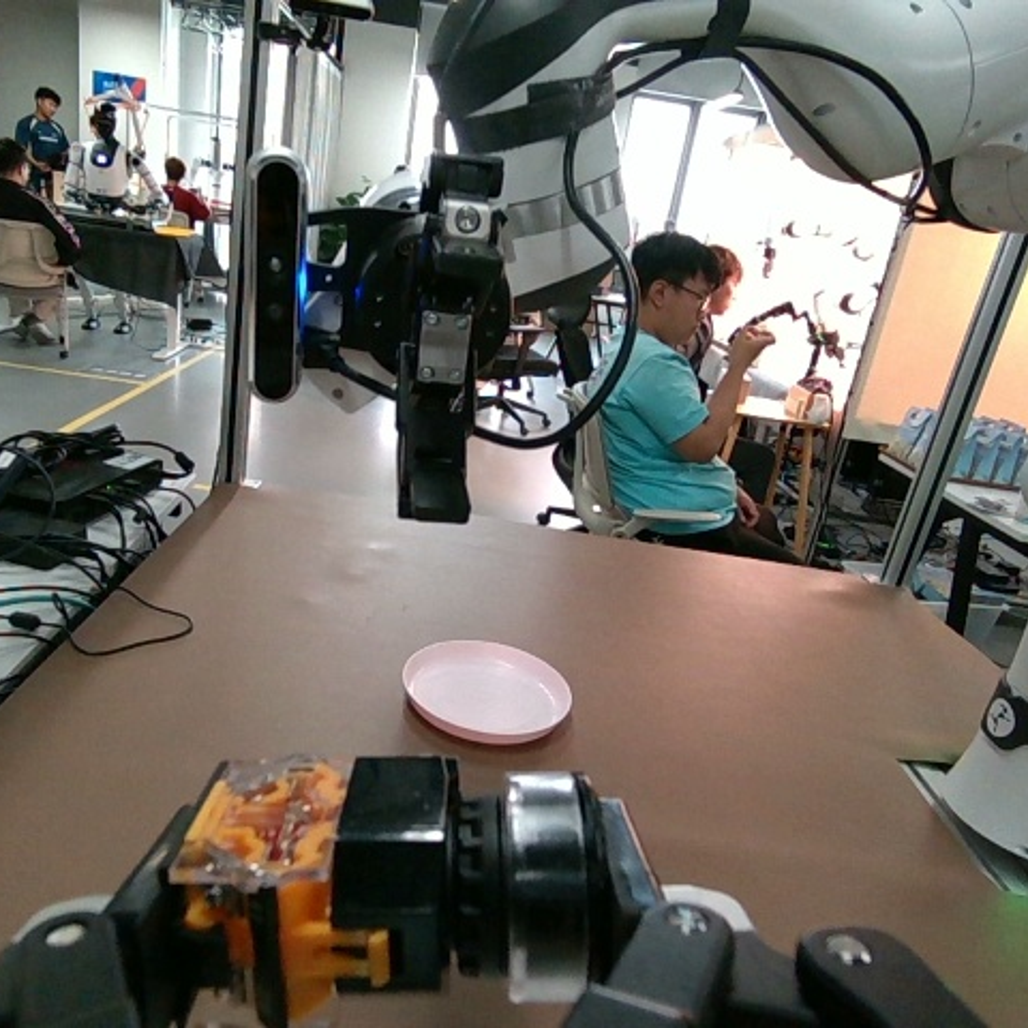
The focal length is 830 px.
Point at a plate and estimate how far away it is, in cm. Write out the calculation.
Position in the image: (495, 694)
Endpoints: (404, 678), (571, 706)
Apparent size = √((571 − 404)² + (706 − 678)²) = 169 px
Physical size ≈ 18.8 cm
Depth = focal length × physical size / apparent size = 830 × 18.8 / 169 = 92.3 cm
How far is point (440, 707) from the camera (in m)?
0.89
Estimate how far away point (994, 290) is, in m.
1.31
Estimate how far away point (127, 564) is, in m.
1.15
